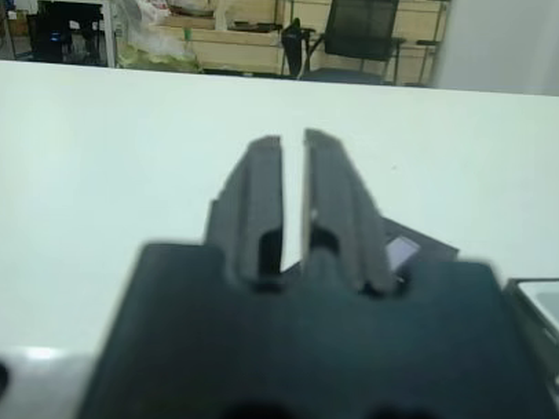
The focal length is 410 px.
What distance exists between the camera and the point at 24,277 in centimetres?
23.2

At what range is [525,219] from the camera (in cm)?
31.1

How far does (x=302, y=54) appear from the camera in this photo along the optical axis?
118.17 inches

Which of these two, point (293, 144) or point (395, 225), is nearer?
point (395, 225)

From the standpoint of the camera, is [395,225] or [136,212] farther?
[136,212]

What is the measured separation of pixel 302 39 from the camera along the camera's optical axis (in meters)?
2.929

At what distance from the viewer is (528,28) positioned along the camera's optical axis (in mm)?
2768

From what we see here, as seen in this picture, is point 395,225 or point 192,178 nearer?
point 395,225

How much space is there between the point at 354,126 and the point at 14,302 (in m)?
0.393

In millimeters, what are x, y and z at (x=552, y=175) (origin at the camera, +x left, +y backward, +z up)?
(-270, -390, 33)

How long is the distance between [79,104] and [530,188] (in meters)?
0.525

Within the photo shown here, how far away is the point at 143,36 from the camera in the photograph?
2.789 m

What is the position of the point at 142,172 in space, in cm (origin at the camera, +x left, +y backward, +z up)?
(11.8, -35.3, 3.2)

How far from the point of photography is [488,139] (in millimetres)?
476

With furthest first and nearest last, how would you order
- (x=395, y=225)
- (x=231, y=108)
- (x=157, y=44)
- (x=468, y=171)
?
(x=157, y=44), (x=231, y=108), (x=468, y=171), (x=395, y=225)

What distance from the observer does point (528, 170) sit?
39.9cm

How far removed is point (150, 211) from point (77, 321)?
10.7cm

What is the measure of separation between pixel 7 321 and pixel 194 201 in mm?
143

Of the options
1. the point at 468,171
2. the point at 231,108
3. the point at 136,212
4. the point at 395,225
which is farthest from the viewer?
the point at 231,108

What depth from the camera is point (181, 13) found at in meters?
3.123

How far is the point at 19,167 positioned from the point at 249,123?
236 mm

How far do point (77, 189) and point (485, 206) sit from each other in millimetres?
327

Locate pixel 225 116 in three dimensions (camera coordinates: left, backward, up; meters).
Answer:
(0.068, -0.501, 0.116)
